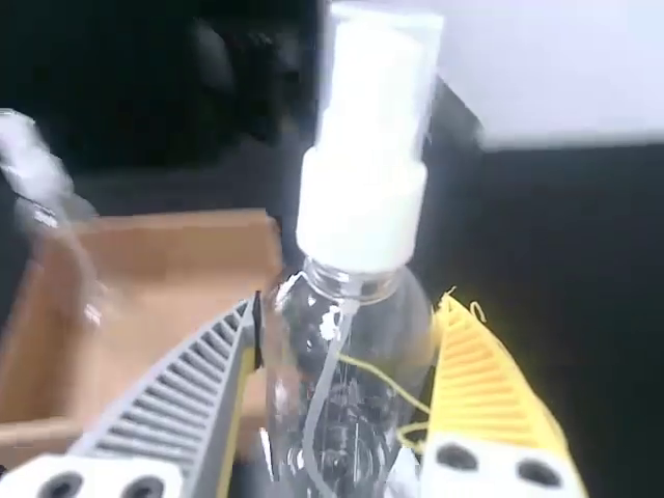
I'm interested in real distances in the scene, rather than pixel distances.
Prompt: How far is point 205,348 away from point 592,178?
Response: 565 mm.

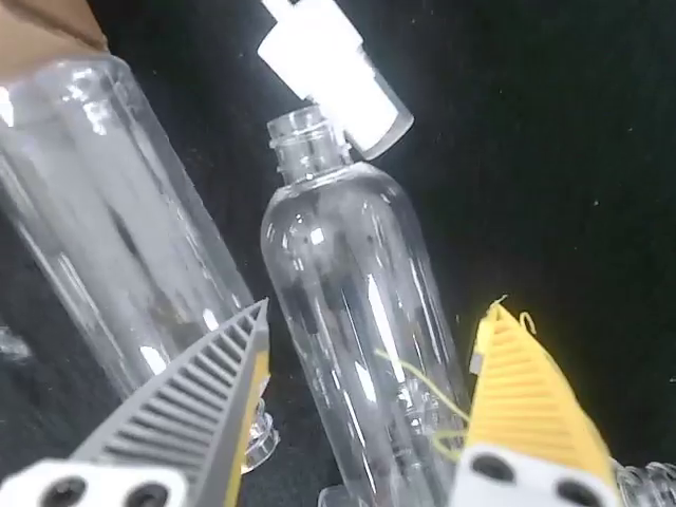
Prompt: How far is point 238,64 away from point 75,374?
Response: 119 mm.

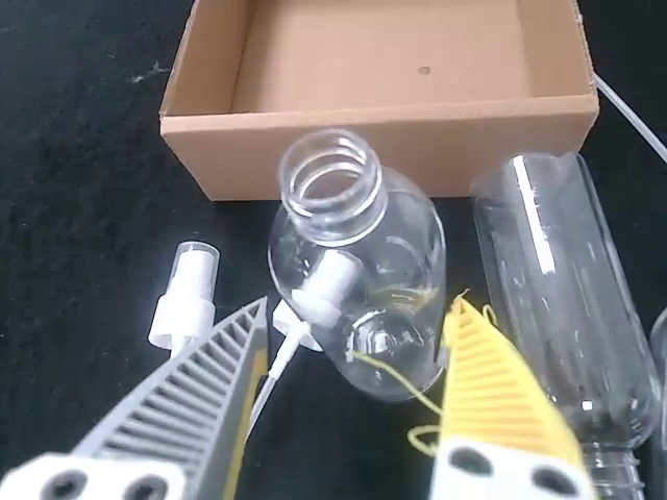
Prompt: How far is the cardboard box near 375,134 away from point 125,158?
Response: 161 mm.

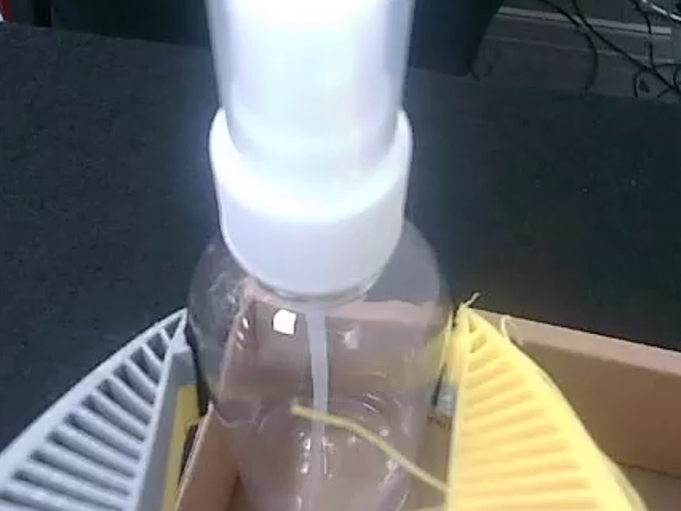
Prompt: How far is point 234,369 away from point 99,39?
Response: 231 mm.

